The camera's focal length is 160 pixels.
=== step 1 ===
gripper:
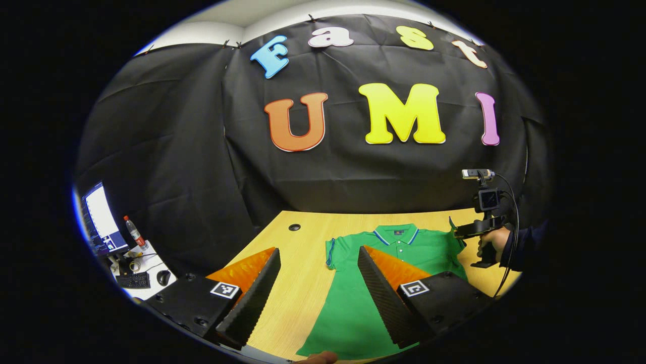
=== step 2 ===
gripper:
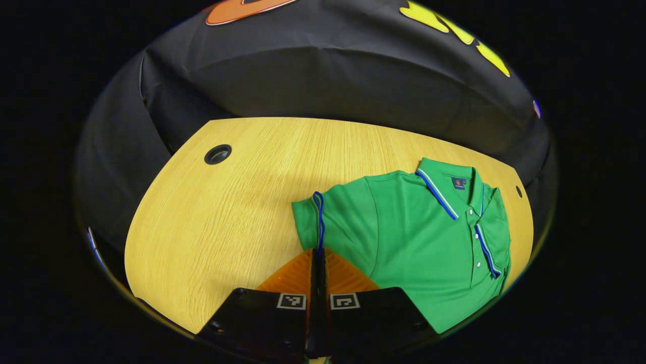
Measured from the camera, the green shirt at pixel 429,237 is 15.6 centimeters away.
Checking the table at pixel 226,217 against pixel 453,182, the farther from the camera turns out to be pixel 453,182.
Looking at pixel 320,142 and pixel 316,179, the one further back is pixel 320,142.
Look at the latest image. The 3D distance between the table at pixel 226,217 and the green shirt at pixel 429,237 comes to 24.6 centimeters.
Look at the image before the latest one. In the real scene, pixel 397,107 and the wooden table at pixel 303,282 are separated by 76.0 centimeters, point to point.
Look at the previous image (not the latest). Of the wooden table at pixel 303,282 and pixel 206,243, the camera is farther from pixel 206,243.
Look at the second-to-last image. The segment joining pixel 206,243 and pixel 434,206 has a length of 114.5 centimeters.
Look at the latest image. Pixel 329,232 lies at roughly 16.3 centimeters from the camera.
